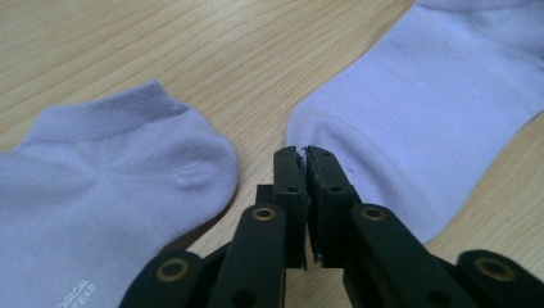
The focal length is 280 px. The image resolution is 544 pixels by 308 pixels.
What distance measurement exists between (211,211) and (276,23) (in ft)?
0.370

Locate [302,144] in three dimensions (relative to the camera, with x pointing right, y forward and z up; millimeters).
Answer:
(12, 110, 4)

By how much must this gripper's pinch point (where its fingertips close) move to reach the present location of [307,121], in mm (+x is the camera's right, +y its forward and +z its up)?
(5, 4, 21)

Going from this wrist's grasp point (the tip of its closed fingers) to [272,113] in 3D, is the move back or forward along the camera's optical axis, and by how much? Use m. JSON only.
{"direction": "forward", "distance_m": 0.025}

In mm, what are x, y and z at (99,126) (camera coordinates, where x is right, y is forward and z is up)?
(-75, 121, 12)

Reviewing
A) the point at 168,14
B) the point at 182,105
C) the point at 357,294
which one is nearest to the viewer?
the point at 357,294

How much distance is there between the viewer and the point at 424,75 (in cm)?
13.7

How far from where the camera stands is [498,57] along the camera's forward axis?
0.476ft

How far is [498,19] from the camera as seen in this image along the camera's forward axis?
15.6cm

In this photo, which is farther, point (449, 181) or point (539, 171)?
point (539, 171)

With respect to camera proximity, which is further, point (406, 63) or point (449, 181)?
point (406, 63)

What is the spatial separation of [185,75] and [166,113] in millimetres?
28

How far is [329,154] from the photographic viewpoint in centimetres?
9.5

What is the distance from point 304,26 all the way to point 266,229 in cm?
13.4

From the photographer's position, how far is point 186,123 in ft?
0.412

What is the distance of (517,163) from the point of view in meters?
0.132

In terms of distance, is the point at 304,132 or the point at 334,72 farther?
the point at 334,72

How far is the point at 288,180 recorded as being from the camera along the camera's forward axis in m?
0.082

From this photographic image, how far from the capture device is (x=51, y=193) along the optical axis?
0.366 ft

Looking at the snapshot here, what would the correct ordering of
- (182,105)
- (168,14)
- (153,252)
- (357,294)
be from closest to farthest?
(357,294) → (153,252) → (182,105) → (168,14)

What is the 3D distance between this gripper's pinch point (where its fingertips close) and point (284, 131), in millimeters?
26

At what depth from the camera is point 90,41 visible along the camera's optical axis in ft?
0.496

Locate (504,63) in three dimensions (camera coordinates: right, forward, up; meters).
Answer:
(0.120, 0.143, 0.047)

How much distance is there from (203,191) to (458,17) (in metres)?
0.171

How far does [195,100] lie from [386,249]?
0.113 m

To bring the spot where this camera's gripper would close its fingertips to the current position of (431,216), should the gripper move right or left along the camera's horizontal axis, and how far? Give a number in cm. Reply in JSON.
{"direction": "right", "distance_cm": 4.8}

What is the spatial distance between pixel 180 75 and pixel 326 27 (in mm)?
87
